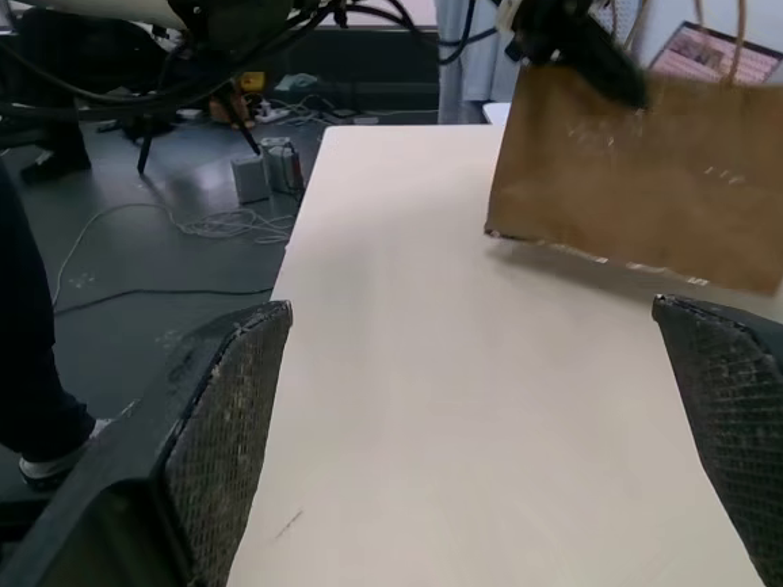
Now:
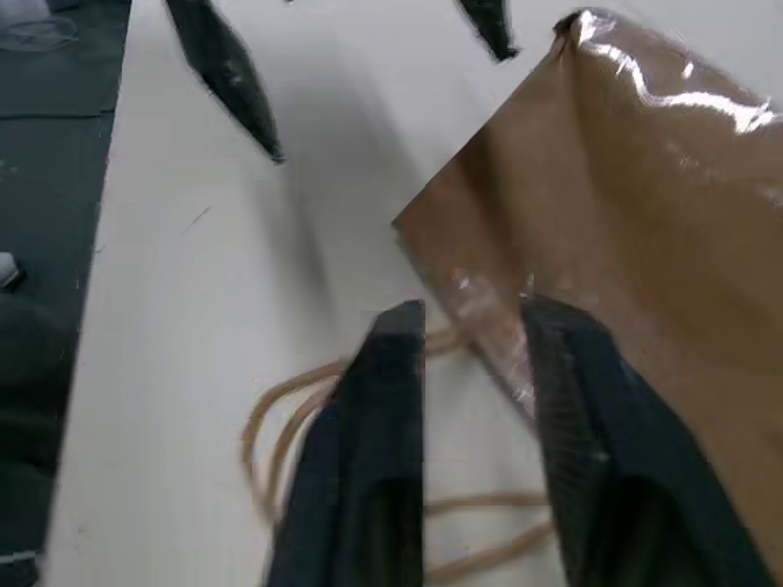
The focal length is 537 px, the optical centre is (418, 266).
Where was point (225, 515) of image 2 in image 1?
out of view
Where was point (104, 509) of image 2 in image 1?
out of view
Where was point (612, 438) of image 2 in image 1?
on the gripper
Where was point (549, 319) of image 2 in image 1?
on the gripper
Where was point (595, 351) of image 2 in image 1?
on the gripper
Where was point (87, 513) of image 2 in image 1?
out of view
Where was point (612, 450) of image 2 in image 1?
on the gripper
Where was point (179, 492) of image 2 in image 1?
out of view
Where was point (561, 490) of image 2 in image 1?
on the gripper
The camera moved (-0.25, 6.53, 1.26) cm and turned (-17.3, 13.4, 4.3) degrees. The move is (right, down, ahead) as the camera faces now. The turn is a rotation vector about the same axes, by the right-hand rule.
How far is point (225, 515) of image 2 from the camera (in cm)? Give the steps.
Match in image 1: out of view, so can't triangulate
Depth by eye ≈ 15.7 cm
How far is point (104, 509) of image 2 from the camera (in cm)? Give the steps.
Match in image 1: out of view, so can't triangulate
Depth by eye ≈ 15.7 cm
